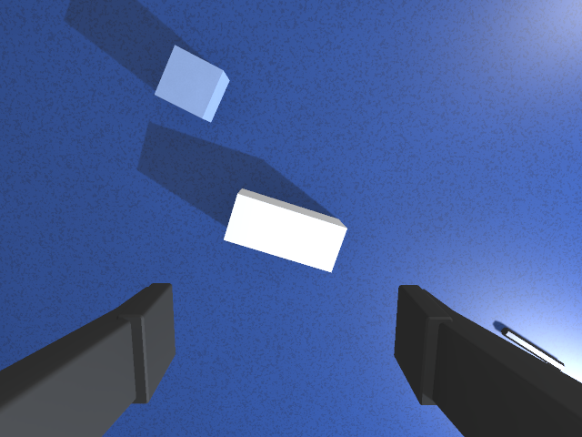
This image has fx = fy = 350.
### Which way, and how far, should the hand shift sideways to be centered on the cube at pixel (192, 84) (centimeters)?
Left: 5.3 centimeters

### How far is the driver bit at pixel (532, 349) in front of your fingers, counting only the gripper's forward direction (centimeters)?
13.8 centimeters

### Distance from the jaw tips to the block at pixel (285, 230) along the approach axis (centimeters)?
10.5 centimeters

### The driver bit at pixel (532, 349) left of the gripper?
No

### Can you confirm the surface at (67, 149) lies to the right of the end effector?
No

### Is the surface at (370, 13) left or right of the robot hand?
Right

